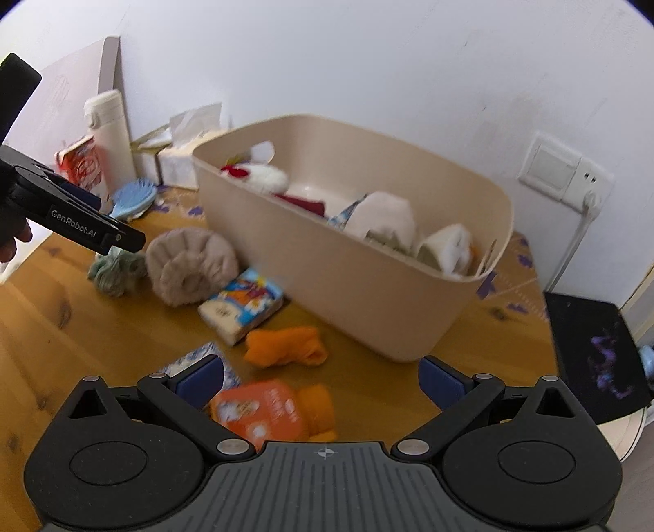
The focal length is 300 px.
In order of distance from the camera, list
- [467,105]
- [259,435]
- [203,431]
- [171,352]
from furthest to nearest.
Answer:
[467,105]
[171,352]
[259,435]
[203,431]

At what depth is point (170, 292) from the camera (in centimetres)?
22.5

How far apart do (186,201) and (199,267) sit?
0.173m

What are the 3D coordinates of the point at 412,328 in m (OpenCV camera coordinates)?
(0.063, 0.027, 0.188)

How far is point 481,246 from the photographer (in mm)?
264

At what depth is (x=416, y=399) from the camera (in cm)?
20.7

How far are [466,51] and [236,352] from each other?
43.8cm

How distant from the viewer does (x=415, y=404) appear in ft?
0.672

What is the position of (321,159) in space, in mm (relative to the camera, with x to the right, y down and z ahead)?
(6, -151, 333)

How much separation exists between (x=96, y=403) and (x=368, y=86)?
1.372 ft

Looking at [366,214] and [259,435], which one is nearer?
[259,435]

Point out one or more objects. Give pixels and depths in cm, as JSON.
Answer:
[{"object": "wall switch", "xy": [549, 165], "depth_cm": 29.6}]

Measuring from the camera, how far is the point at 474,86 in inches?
11.32

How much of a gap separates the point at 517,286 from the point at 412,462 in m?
0.324

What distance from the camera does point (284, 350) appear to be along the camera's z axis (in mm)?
210

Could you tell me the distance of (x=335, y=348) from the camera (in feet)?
0.768

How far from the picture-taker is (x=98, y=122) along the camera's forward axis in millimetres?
266

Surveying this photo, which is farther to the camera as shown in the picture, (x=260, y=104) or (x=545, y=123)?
(x=260, y=104)
